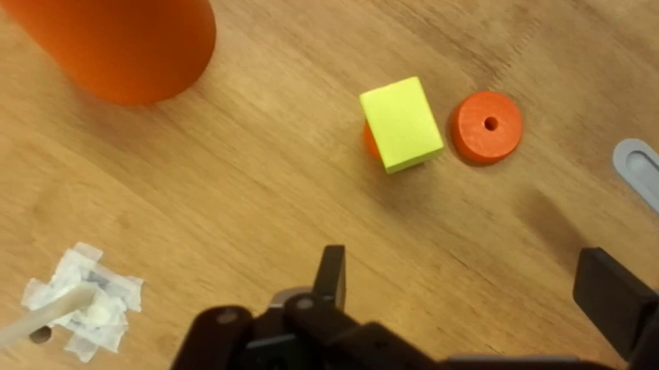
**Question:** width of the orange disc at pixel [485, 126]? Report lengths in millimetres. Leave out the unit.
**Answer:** 37

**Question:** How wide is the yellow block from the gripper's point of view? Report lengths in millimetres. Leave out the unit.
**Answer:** 28

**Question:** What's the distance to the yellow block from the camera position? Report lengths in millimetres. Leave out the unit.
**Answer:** 187

